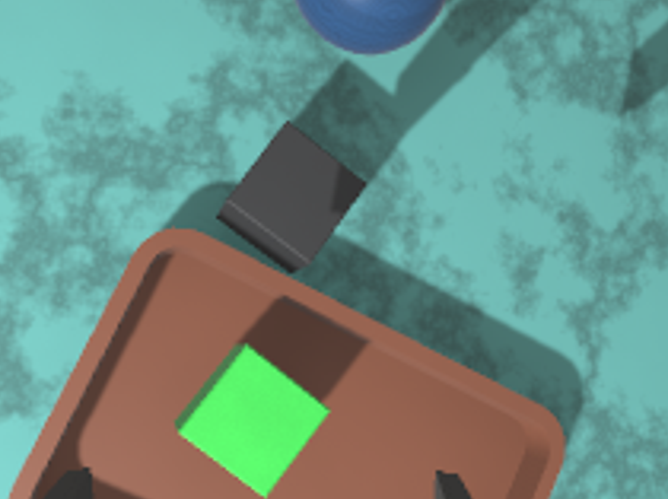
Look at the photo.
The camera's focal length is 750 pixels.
Depth to the cube at column 252, row 417, please. [cm] Answer: 24.4 cm.
I need to know if the surface at column 211, row 71 is closer than 40 cm to the camera. Answer: Yep.
Tell me if the surface at column 427, row 290 is farther away than the surface at column 275, row 173. Answer: Yep.
